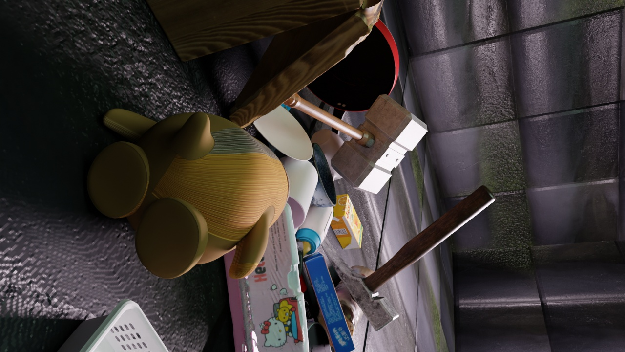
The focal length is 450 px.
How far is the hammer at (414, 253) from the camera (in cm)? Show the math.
Edges: (341, 285), (494, 199)
Physical span across the view ≈ 30.3 cm
Span in the image = √((494 - 341)² + (285 - 199)²) = 176 px
Depth = focal length · physical span / span in the image = 450 · 30.3 / 176 = 77.5 cm
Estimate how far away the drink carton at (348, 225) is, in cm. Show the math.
Edges: (337, 195), (360, 248)
Physical span across the view ≈ 12.3 cm
Span in the image = √((360 - 337)² + (248 - 195)²) = 58 px
Depth = focal length · physical span / span in the image = 450 · 12.3 / 58 = 95.4 cm
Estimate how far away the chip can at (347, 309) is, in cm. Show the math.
Edges: (368, 268), (330, 346)
Physical span across the view ≈ 17.0 cm
Span in the image = √((368 - 330)² + (346 - 268)²) = 87 px
Depth = focal length · physical span / span in the image = 450 · 17.0 / 87 = 87.9 cm
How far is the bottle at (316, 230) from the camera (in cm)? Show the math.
Edges: (330, 206), (303, 255)
Physical span across the view ≈ 9.5 cm
Span in the image = √((330 - 303)² + (255 - 206)²) = 56 px
Depth = focal length · physical span / span in the image = 450 · 9.5 / 56 = 76.3 cm
